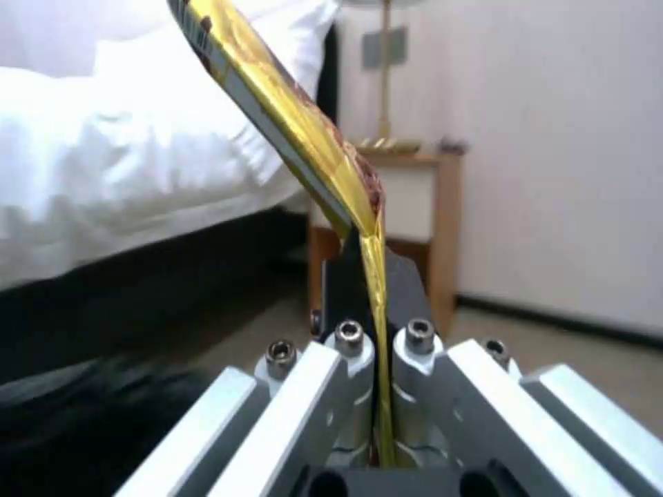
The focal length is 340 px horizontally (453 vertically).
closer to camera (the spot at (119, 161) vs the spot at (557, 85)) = spot at (119, 161)
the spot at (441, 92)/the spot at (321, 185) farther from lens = spot at (441, 92)
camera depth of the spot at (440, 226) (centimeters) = 92
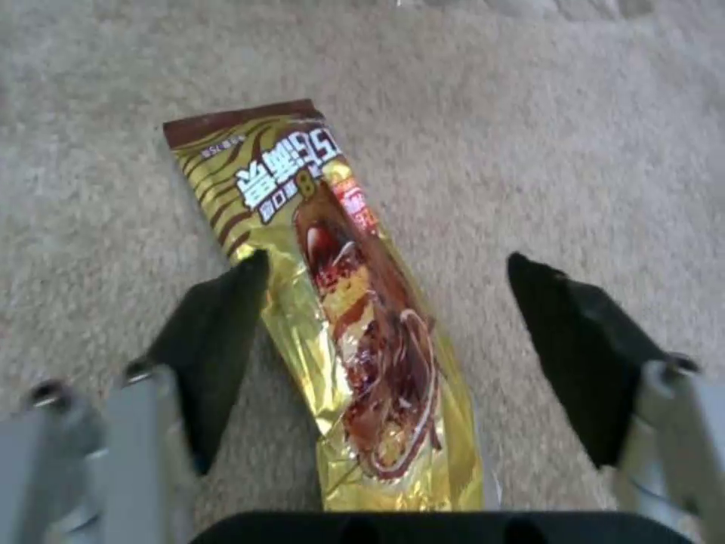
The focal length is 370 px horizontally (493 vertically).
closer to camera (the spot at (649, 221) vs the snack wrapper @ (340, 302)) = snack wrapper @ (340, 302)
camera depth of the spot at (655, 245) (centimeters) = 25
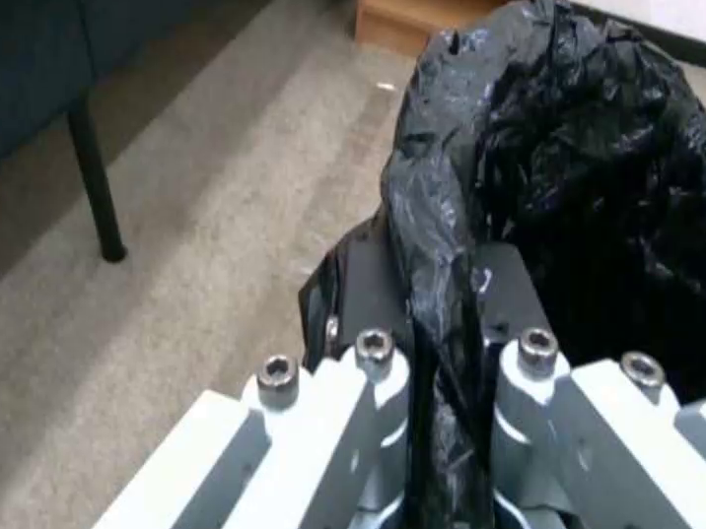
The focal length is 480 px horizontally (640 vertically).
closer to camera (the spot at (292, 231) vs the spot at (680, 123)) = spot at (680, 123)
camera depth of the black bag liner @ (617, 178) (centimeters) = 16
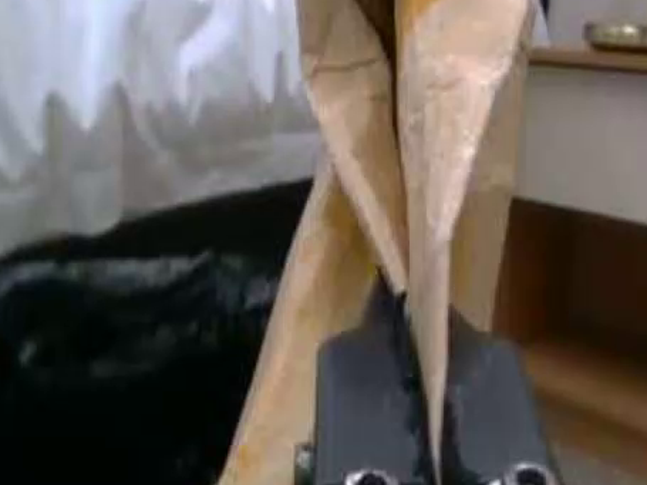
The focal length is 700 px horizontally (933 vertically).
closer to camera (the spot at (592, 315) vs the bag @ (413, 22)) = bag @ (413, 22)
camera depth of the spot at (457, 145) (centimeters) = 12
